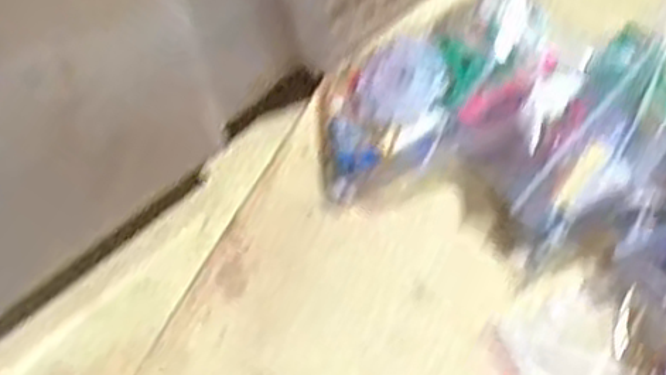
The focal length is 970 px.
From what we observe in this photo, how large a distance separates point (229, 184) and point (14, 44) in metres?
0.147

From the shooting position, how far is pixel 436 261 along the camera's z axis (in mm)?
391

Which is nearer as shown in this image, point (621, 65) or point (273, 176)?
point (621, 65)

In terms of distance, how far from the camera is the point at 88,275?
43.3 centimetres

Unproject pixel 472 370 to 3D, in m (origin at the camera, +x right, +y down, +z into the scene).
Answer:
(0.053, 0.070, 0.368)

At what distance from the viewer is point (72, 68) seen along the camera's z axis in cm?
32.3

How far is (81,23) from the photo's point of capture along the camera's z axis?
31.0 cm

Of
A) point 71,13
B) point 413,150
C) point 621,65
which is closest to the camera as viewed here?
point 71,13

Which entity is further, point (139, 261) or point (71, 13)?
point (139, 261)

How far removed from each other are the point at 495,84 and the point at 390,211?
6.8cm

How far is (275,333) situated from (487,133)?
11.7 centimetres

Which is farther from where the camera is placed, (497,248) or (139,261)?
(139,261)

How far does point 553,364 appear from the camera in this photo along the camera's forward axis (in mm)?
361

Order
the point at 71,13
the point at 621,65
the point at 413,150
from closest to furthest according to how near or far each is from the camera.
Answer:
the point at 71,13 → the point at 621,65 → the point at 413,150

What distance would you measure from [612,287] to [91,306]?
21.5cm

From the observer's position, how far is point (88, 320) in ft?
1.370

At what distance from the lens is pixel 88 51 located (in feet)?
1.060

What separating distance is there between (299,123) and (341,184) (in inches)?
1.73

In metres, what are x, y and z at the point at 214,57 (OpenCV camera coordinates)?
(-0.044, -0.049, 0.375)

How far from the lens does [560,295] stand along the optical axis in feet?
1.221

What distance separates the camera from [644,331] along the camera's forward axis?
35.2cm

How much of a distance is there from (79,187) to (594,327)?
201 mm

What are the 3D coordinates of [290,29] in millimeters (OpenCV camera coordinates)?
(-17, -64, 398)
